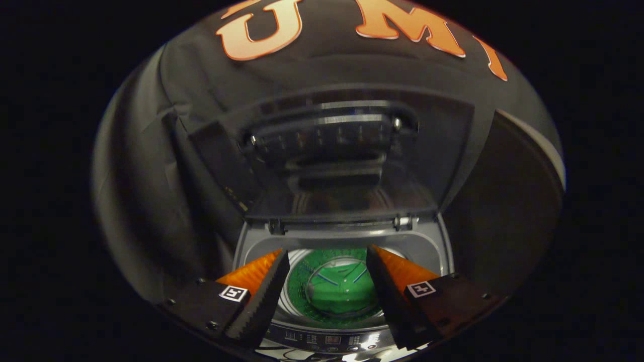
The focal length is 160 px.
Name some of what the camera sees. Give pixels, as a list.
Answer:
- green garment (339, 289)
- top-loading washing machine (427, 246)

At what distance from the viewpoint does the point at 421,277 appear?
0.087 metres

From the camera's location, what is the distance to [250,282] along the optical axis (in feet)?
0.284
